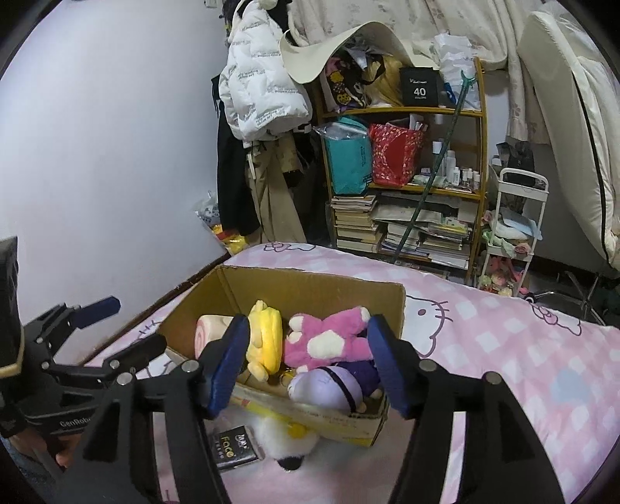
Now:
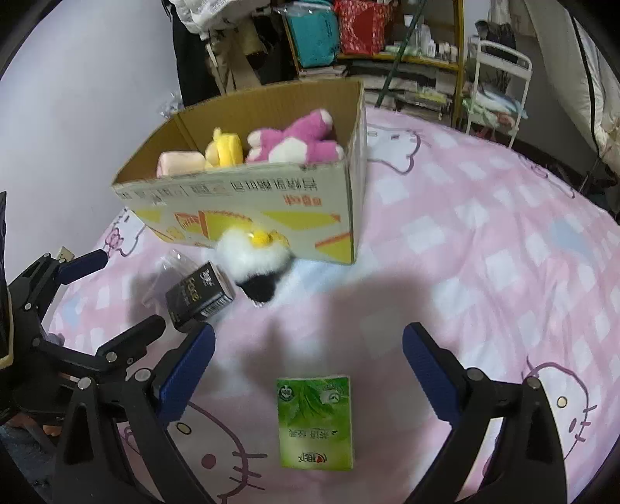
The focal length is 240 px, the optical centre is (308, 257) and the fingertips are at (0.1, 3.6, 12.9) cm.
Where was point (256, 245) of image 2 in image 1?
[293, 435]
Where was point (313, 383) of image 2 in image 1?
out of view
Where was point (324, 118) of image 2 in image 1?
[364, 317]
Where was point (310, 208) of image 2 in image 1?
[346, 428]
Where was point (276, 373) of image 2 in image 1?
out of view
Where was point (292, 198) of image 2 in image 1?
[334, 423]
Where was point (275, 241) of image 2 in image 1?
[310, 430]
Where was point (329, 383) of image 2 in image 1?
out of view
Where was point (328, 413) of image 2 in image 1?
out of view
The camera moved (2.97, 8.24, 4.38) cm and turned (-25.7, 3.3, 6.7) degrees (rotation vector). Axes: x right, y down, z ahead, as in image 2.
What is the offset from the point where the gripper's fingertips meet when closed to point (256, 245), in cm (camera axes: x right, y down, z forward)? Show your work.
In image 1: (293, 435)
Lens distortion: too large to triangulate
Estimated depth ≈ 17.9 cm
Right of the camera = (x - centre x) * depth / focal length = (256 - 308) * 17.9 / 240 = -3.9 cm
Down from the camera = (y - centre y) * depth / focal length = (245 - 257) * 17.9 / 240 = -0.9 cm
Offset = (right, down, depth) - fingertips = (-3.9, -0.9, 17.9) - (0.1, 3.6, 12.9) = (-4.0, -4.5, 5.0) cm
Between the fingers? no
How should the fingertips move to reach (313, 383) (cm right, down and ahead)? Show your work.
In image 1: out of view, so can't triangulate
Estimated depth ≈ 14.8 cm
Right of the camera ≈ 0.3 cm
Down from the camera ≈ 8.6 cm
Offset = (right, down, depth) - fingertips = (0.3, 8.6, 14.8) - (0.1, 3.6, 12.9) = (0.2, 5.0, 1.9) cm
Between the fingers? no
